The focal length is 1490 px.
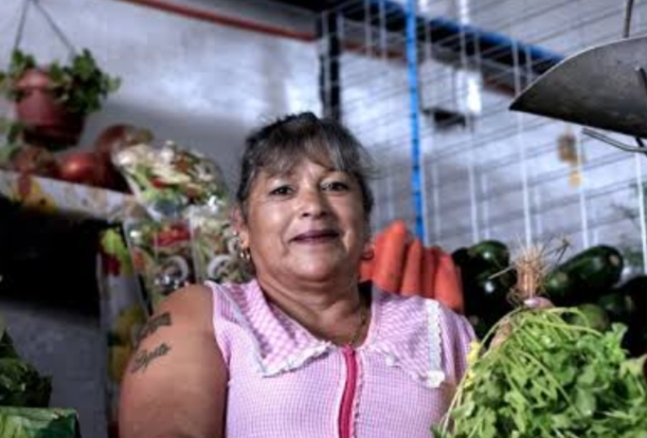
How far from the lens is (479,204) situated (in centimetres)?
497

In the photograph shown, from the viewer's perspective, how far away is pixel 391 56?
4899mm

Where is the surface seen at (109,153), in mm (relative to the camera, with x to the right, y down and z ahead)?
(-547, -166, 3813)

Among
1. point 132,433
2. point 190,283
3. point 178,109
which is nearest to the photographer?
point 132,433

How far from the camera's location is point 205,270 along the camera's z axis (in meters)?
3.54

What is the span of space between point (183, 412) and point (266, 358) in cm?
18

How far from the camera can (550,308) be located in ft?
7.09

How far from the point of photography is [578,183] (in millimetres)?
4795

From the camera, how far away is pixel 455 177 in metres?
4.93

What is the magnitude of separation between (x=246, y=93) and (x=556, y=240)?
1072 millimetres

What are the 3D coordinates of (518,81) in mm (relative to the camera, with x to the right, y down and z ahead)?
(592, -417, 4521)

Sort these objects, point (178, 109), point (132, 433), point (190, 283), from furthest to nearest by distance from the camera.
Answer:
point (178, 109), point (190, 283), point (132, 433)

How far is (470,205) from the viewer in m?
4.83

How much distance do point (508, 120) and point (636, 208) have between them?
681 millimetres

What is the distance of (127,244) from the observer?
11.7ft

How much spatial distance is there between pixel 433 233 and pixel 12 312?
1.62 m

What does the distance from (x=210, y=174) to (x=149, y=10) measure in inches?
34.5

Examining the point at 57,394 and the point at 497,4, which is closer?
the point at 57,394

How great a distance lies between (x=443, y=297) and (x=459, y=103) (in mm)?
1330

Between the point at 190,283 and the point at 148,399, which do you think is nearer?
the point at 148,399

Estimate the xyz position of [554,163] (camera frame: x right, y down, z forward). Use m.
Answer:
(0.83, -0.20, 5.36)

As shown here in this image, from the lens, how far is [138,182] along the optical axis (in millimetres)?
3663

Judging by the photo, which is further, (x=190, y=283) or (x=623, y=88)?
(x=190, y=283)
